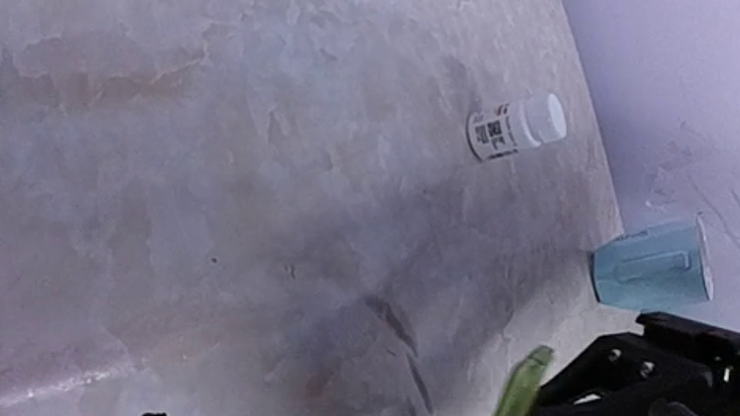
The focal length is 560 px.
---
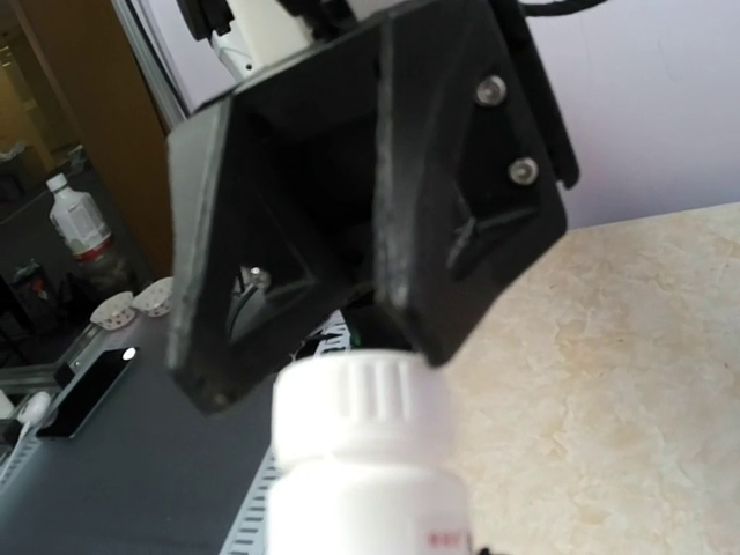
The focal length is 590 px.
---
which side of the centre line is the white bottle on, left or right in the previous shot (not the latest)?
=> right
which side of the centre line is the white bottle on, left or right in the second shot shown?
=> left
